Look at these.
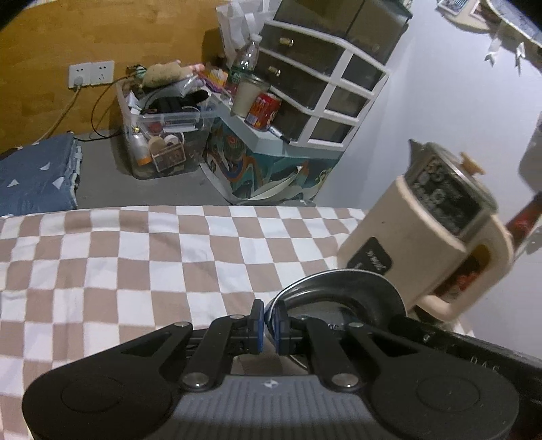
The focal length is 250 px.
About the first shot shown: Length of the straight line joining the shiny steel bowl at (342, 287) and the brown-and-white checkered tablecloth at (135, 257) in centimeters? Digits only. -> 21.3
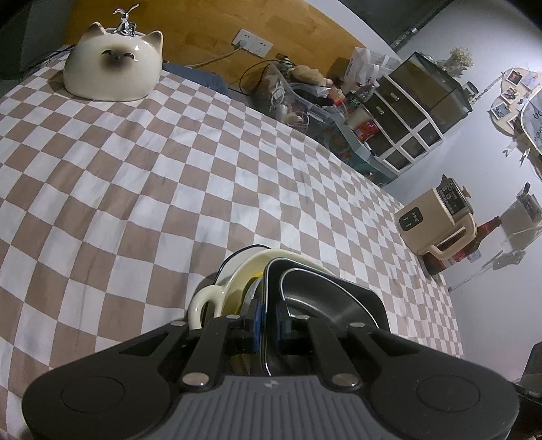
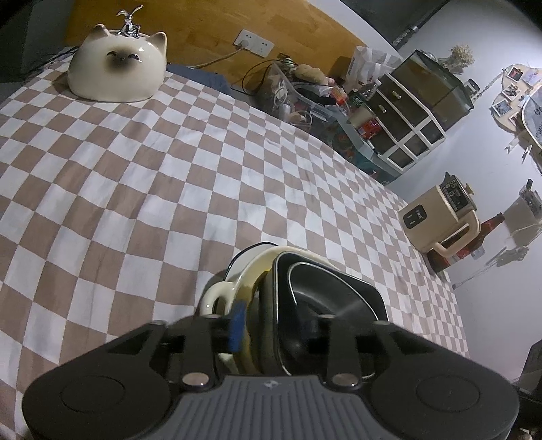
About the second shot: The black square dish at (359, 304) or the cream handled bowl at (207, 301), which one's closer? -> cream handled bowl
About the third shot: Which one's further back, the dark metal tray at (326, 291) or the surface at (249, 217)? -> surface at (249, 217)
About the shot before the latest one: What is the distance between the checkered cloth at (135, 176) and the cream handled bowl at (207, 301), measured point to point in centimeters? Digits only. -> 18.5
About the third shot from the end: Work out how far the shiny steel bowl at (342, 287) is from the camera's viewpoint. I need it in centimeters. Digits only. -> 19.5
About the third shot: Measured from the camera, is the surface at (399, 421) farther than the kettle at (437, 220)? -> No
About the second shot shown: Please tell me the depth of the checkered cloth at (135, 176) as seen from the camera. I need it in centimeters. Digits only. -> 25.4
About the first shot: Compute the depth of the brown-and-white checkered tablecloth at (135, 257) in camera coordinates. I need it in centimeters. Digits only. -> 24.9
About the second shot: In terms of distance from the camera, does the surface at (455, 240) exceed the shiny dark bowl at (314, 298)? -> Yes
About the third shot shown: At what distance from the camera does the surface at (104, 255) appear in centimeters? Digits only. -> 19.5
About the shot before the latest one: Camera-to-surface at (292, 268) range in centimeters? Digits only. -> 18.7
